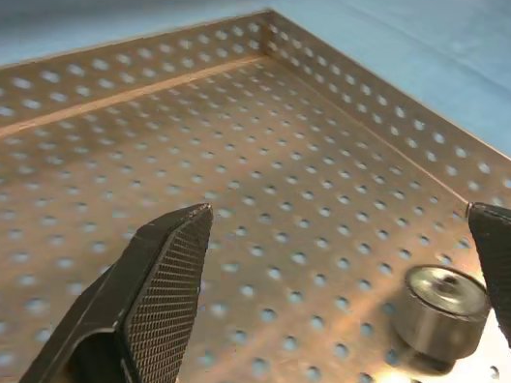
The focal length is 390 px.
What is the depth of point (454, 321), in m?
0.148
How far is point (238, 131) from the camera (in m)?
0.255
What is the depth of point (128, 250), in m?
0.074
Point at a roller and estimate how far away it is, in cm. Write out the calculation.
Location: (440, 309)
Edge pixels: (427, 355), (455, 269)
Size in the image = √((455 - 427)² + (355 - 269)²) = 90 px
Physical size ≈ 3.8 cm
Distance = focal length · physical size / size in the image = 390 · 3.8 / 90 = 16.5 cm
